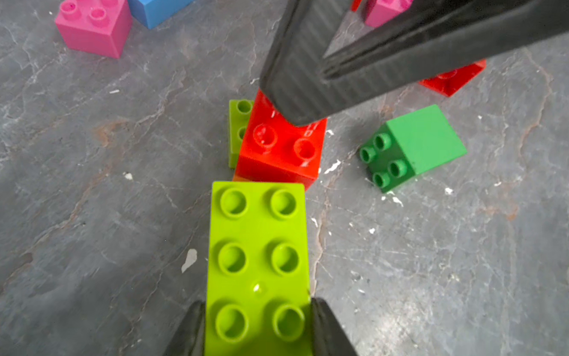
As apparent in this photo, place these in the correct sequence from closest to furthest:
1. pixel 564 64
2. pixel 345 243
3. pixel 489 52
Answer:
pixel 489 52, pixel 345 243, pixel 564 64

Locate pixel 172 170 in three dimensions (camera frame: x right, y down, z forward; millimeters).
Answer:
(-64, -4, 158)

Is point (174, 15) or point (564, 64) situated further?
point (564, 64)

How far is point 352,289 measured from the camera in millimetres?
162

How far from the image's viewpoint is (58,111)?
0.152 meters

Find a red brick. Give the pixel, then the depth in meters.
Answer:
[282,148], 0.113 meters

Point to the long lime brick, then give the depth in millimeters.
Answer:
(260,259), 91 millimeters

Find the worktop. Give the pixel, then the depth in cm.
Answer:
(4, 191), 13.2 cm

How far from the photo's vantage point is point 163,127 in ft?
0.539

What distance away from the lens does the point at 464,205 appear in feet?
0.651

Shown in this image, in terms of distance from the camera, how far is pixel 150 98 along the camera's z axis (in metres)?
0.168

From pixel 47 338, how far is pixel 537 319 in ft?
0.834

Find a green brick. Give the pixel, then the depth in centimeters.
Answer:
[414,146], 16.3 centimeters

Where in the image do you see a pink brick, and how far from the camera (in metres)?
[94,19], 0.150 metres

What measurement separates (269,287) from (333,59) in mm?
70

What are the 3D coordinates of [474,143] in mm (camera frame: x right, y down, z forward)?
(134, -24, 219)

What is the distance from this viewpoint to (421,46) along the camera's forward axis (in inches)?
3.08

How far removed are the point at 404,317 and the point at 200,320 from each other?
0.121 meters

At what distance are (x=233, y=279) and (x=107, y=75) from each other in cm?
15.0

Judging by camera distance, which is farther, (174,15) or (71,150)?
(174,15)

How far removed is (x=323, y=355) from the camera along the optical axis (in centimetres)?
7.8

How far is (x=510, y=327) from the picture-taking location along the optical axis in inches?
7.00
